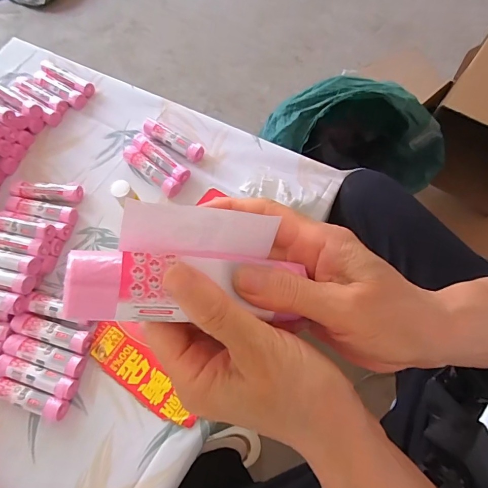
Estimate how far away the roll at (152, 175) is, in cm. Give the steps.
Opposite edges: (124, 149), (178, 193)
Real span ≈ 11.8 cm
Apparent span = √((178 − 124)² + (193 − 149)²) = 70 px
Focal length ≈ 390 px
Depth = focal length × real span / apparent span = 390 × 11.8 / 70 = 65.7 cm
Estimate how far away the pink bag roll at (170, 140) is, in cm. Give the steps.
Opposite edges: (143, 124), (203, 156)
Real span ≈ 12.0 cm
Apparent span = √((203 − 143)² + (156 − 124)²) = 68 px
Depth = focal length × real span / apparent span = 390 × 12.0 / 68 = 68.8 cm
